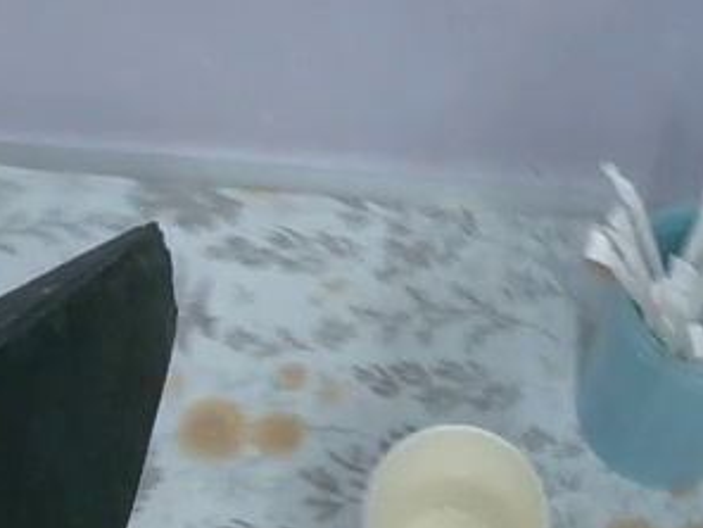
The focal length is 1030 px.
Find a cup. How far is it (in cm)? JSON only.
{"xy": [452, 488], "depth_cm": 49.6}
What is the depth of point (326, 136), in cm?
73.1
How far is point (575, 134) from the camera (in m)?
0.718
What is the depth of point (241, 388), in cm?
64.1
